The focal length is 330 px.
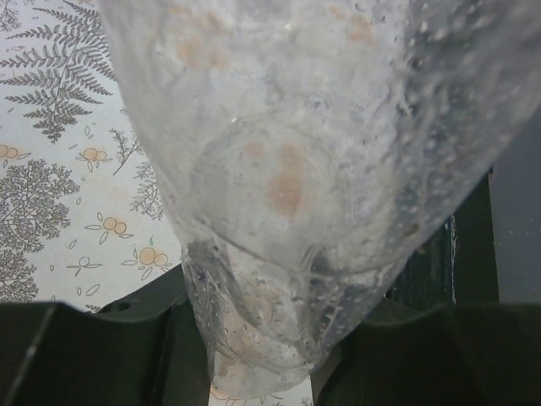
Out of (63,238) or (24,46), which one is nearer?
(63,238)

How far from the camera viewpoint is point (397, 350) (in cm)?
4.6

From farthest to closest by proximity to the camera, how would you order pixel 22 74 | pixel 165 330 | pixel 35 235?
pixel 22 74, pixel 35 235, pixel 165 330

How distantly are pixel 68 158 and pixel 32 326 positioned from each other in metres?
0.26

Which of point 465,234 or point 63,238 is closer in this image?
point 63,238

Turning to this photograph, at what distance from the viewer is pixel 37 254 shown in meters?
0.22

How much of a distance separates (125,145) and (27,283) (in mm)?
123

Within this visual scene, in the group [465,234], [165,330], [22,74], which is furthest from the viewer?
[465,234]

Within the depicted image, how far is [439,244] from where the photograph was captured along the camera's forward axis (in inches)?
13.00

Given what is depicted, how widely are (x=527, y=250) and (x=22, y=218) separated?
18.89 inches

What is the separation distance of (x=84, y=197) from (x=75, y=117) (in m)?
0.07

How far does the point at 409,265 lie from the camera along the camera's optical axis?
0.31 metres

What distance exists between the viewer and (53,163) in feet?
0.81

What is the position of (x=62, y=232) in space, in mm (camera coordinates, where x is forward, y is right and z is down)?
(230, -141, 18)

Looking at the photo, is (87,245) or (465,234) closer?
(87,245)

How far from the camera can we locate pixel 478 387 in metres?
0.03

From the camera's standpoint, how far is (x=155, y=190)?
26.2cm

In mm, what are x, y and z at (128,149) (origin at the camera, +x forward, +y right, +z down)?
(269, -111, -46)

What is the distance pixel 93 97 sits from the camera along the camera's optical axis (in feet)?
0.92

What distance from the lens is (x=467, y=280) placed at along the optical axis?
319mm

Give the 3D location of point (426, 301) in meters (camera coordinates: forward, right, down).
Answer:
(0.299, 0.148, 0.087)

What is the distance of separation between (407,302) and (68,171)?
0.30 metres

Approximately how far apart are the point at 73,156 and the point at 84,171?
0.051 feet
